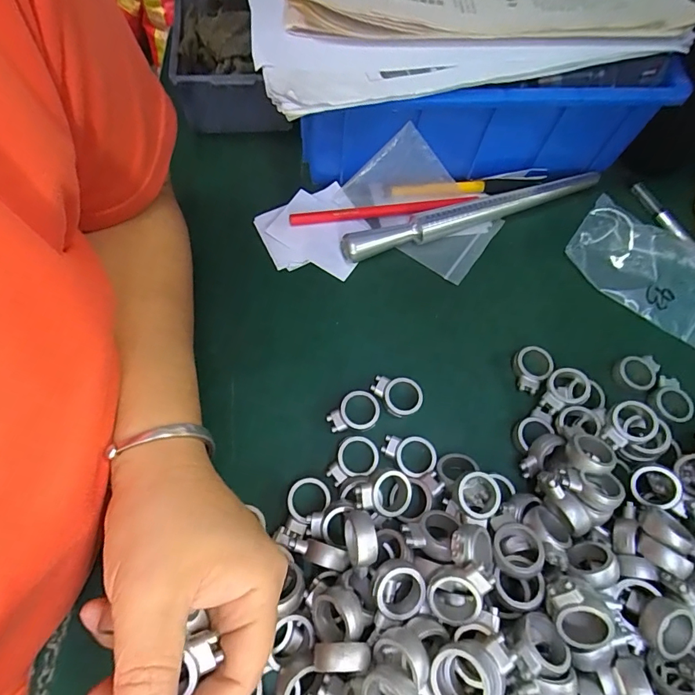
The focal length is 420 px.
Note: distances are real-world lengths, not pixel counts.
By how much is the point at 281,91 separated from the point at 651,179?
1.086 ft

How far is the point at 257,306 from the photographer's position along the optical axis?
31.1 cm

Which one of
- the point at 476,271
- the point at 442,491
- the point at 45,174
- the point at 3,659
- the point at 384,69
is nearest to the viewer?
the point at 45,174

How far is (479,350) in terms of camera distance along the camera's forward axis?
12.05 inches

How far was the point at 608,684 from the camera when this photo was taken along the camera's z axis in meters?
0.204

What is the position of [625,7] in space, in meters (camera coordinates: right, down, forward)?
(0.200, -0.245, 0.304)

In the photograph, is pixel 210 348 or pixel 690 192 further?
pixel 690 192

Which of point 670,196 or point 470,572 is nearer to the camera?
point 470,572

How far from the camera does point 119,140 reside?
0.630ft

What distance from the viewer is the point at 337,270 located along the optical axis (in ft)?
1.065

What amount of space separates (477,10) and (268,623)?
15.26 inches

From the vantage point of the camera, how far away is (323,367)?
0.296 meters

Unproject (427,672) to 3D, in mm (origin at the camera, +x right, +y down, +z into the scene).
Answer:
(36, 144, 188)

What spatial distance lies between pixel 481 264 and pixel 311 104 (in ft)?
0.561

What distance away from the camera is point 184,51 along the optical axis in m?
0.353

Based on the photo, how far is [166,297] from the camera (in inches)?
9.47

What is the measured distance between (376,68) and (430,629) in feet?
1.113

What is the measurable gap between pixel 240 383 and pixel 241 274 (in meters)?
0.088

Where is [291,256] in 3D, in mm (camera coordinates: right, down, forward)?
(-43, -70, 326)

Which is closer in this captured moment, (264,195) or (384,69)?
(384,69)

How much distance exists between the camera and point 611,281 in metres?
0.329

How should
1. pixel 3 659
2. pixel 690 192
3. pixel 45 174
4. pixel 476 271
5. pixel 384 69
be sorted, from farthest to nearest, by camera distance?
1. pixel 690 192
2. pixel 476 271
3. pixel 384 69
4. pixel 3 659
5. pixel 45 174

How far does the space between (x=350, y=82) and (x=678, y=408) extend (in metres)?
0.315
